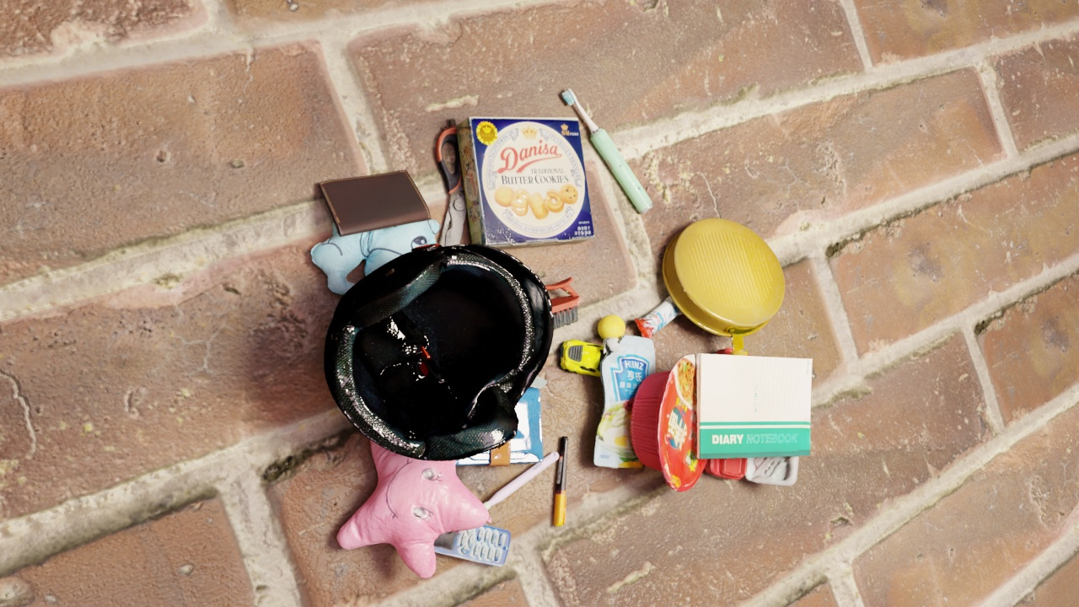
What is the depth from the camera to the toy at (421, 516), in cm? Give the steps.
Opposite edges: (376, 478), (490, 519)
Physical size parallel to the image plane ≈ 15.0 cm
Size in pixels = √((490 - 376)² + (519 - 478)²) = 121 px
Focal length ≈ 770 px
Distance = focal length · physical size / size in pixels = 770 · 15.0 / 121 = 95.5 cm
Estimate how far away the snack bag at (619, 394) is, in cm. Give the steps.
Opposite edges: (630, 335), (620, 468)
Physical size parallel to the image plane ≈ 19.3 cm
Size in pixels = √((630 - 620)² + (468 - 335)²) = 133 px
Distance = focal length · physical size / size in pixels = 770 · 19.3 / 133 = 111.7 cm
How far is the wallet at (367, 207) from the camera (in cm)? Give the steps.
Opposite edges: (329, 208), (420, 192)
Physical size parallel to the image plane ≈ 12.0 cm
Size in pixels = √((420 - 329)² + (208 - 192)²) = 92 px
Distance = focal length · physical size / size in pixels = 770 · 12.0 / 92 = 100.4 cm
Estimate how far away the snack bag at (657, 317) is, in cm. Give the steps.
Opposite edges: (638, 331), (676, 306)
Physical size parallel to the image plane ≈ 6.9 cm
Size in pixels = √((676 - 638)² + (331 - 306)²) = 45 px
Distance = focal length · physical size / size in pixels = 770 · 6.9 / 45 = 118.1 cm
